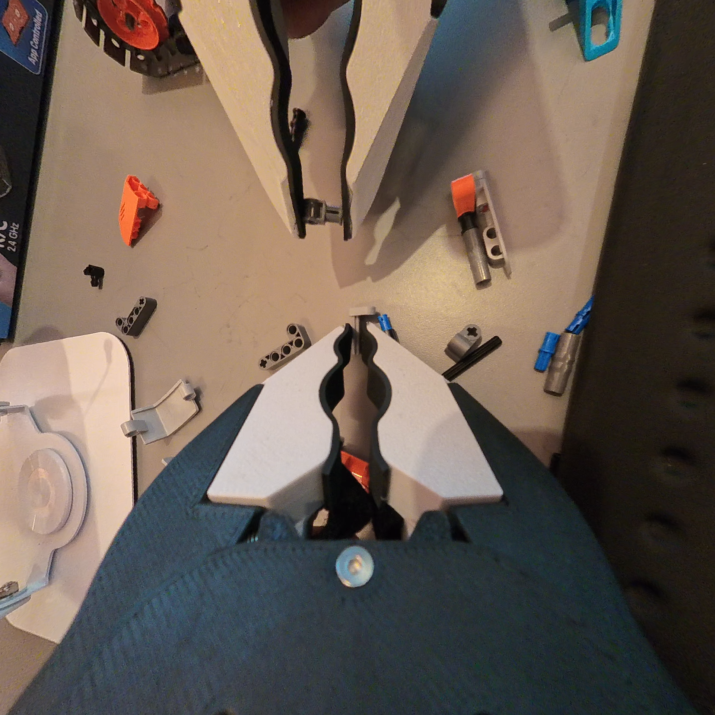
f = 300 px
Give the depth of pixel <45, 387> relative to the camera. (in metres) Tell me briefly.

Pixel <45, 387> is at a depth of 0.238 m.

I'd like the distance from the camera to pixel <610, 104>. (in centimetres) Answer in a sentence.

From the viewpoint of this photo, pixel <610, 104> is 12.1 cm away.

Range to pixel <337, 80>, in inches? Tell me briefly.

The distance from the camera to pixel <337, 80> is 6.4 in.

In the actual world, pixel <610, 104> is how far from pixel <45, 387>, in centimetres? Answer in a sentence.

The vector from pixel <610, 104> to pixel <45, 387> has a length of 39.0 cm.

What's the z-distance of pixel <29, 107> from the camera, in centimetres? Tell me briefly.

The range from the camera to pixel <29, 107> is 24.3 cm.

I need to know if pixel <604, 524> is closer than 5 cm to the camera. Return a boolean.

False

